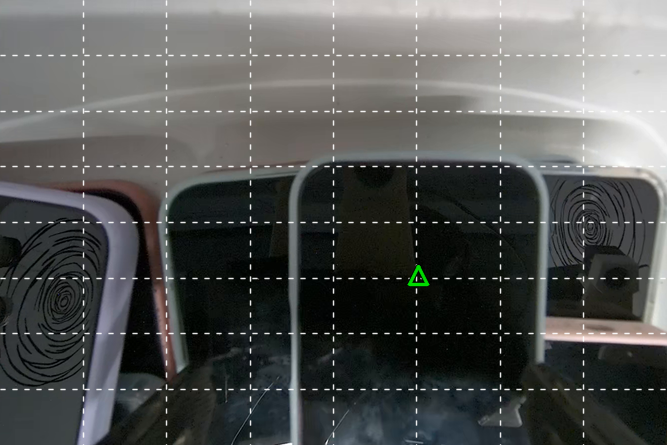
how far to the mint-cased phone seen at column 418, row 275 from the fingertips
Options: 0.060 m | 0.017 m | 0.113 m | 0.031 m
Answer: 0.031 m
